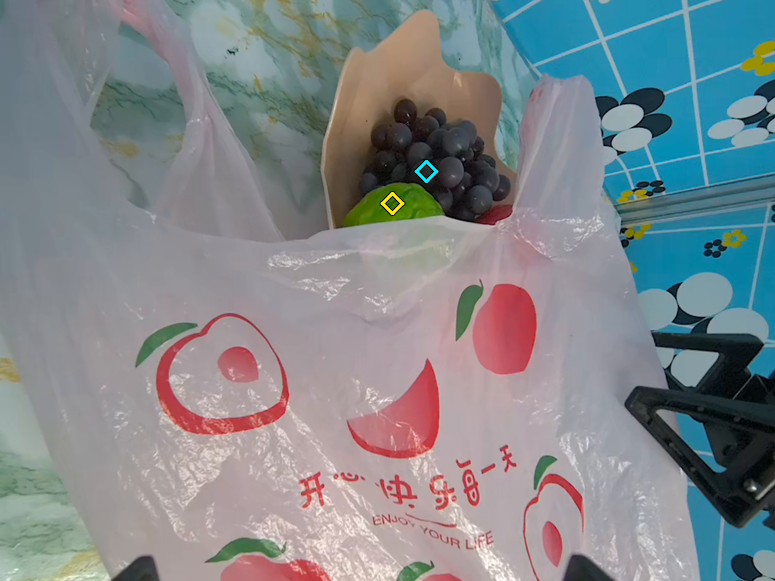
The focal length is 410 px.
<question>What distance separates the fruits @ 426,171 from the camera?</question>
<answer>Approximately 280 mm</answer>
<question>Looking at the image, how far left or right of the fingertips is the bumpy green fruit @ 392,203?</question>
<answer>Right 23 mm</answer>
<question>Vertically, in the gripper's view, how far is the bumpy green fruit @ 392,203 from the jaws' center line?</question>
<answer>Up 44 mm</answer>
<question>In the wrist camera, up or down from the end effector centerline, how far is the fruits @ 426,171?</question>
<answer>Up 57 mm</answer>
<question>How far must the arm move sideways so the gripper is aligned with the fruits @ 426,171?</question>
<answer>Right 49 mm</answer>
